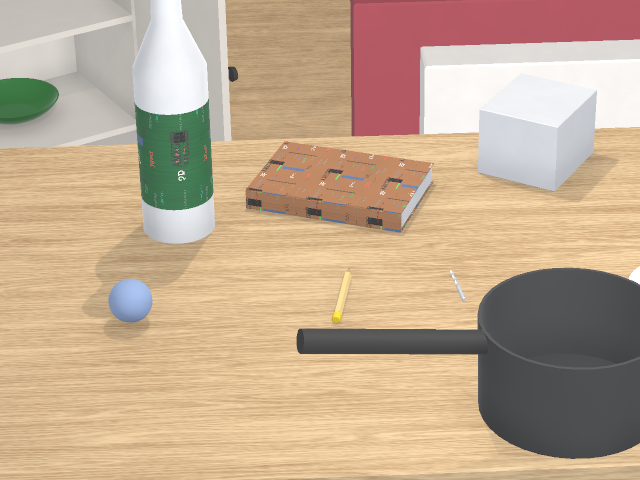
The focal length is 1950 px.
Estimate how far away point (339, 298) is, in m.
1.930
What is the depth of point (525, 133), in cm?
211.6
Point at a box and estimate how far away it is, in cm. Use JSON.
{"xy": [536, 131], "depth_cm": 210.8}
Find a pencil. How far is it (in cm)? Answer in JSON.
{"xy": [341, 297], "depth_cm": 193.2}
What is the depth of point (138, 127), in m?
2.003
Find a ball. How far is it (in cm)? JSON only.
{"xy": [130, 300], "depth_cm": 188.7}
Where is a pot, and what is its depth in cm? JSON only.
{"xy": [545, 333], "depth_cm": 183.3}
